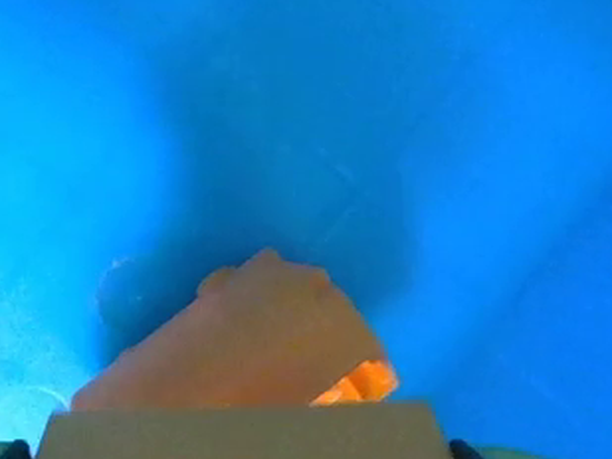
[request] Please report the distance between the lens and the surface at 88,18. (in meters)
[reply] about 0.128 meters
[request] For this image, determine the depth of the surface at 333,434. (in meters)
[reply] about 0.090 meters
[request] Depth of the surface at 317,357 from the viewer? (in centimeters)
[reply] about 12.0 centimeters
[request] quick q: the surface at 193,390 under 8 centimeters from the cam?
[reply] no
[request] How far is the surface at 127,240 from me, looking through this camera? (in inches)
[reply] about 5.5 inches
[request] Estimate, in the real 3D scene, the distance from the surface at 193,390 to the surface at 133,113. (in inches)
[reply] about 2.0 inches
